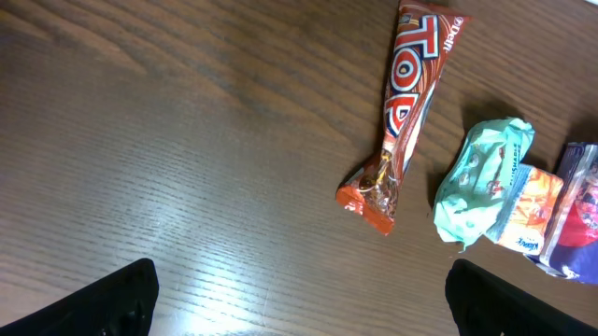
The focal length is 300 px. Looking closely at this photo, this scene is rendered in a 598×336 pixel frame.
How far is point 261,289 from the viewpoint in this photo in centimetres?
25.9

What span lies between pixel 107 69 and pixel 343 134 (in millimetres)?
174

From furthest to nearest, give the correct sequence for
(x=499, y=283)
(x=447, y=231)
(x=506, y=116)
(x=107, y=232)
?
1. (x=506, y=116)
2. (x=447, y=231)
3. (x=107, y=232)
4. (x=499, y=283)

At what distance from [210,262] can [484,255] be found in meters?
0.260

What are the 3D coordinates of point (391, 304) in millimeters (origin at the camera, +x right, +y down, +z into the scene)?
(85, 130, 289)

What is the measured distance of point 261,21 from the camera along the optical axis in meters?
0.214

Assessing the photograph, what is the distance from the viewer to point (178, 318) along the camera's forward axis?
0.251 meters

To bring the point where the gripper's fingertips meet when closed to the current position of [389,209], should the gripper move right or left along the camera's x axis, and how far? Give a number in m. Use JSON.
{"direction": "right", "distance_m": 0.066}

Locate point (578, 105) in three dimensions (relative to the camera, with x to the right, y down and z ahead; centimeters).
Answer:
(25.8, -6.0, 28.1)

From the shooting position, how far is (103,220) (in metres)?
0.223

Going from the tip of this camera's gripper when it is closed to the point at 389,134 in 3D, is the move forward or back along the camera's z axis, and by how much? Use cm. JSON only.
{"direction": "forward", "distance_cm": 12.2}

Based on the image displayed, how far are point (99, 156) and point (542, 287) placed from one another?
0.437 meters

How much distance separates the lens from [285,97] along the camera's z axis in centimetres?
22.9

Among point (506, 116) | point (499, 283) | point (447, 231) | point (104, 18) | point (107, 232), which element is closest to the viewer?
point (499, 283)

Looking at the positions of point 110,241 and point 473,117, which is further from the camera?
point 473,117

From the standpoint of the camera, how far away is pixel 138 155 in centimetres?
21.8

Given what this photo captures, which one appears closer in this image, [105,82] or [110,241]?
[105,82]

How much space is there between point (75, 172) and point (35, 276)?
87mm

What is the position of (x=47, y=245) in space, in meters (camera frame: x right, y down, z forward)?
(-0.186, 0.056, 0.219)

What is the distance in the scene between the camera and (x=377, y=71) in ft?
0.779

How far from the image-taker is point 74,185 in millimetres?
214

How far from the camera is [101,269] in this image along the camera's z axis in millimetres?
230

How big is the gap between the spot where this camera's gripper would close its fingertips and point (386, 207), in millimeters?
147

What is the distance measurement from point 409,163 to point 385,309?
0.142 m

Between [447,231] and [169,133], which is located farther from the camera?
[447,231]

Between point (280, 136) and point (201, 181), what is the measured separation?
69mm

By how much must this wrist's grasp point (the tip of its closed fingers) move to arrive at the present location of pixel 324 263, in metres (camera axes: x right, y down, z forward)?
(0.020, 0.049, 0.170)
